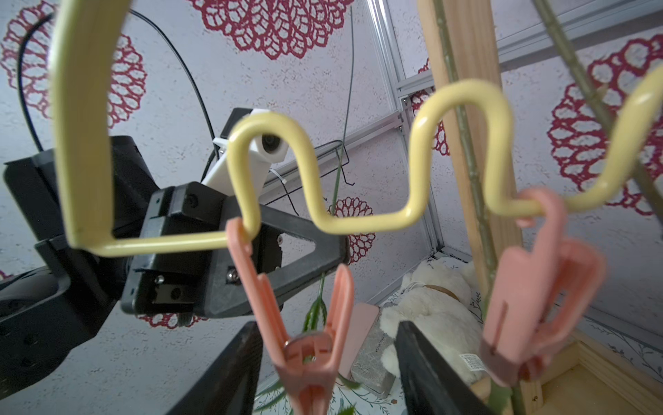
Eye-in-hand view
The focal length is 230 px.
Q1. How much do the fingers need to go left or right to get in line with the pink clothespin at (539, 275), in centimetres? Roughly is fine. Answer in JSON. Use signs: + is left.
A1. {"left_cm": -6}

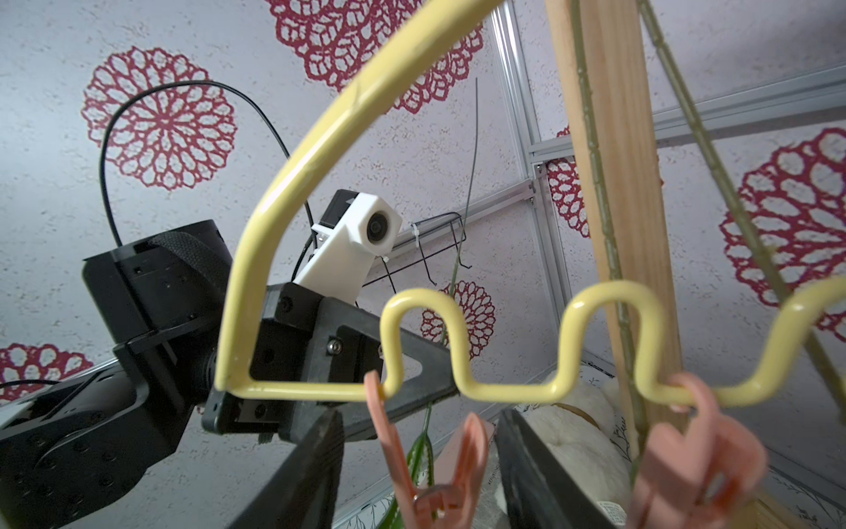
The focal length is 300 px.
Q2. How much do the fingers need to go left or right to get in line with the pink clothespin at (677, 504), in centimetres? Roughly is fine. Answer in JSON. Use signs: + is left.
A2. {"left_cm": -7}

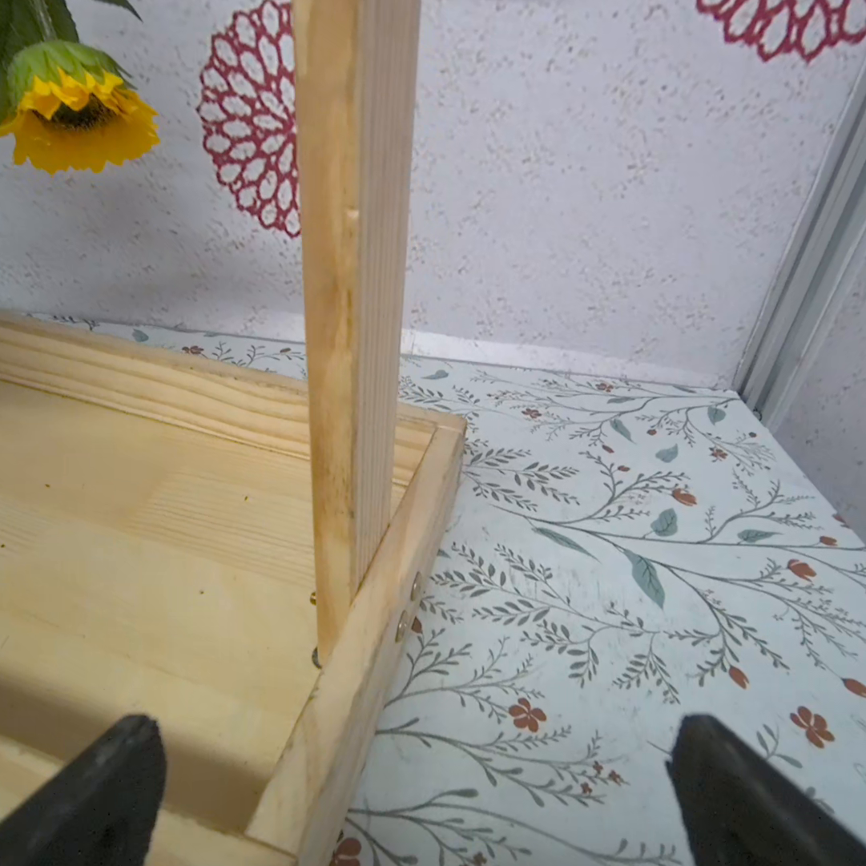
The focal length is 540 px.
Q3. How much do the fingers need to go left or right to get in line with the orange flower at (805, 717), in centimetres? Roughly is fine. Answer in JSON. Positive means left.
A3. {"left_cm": -18}

